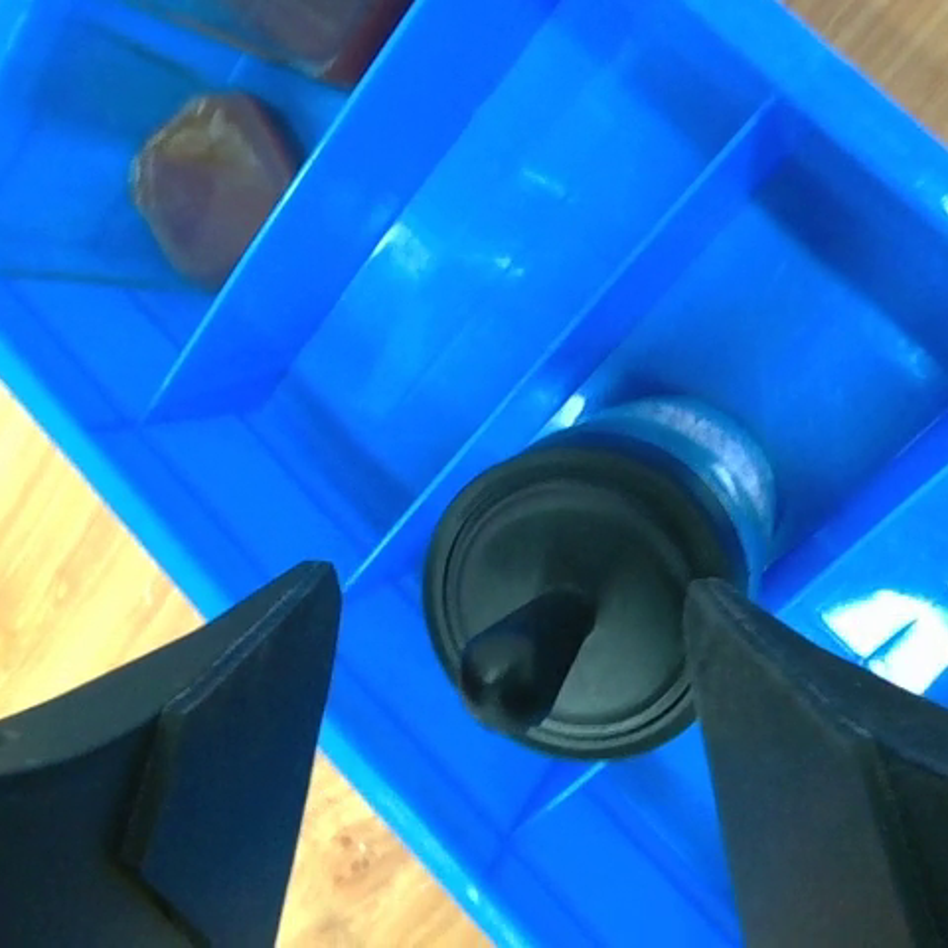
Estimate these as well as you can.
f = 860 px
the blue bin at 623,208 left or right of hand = right
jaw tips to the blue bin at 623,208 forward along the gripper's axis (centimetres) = 14.4
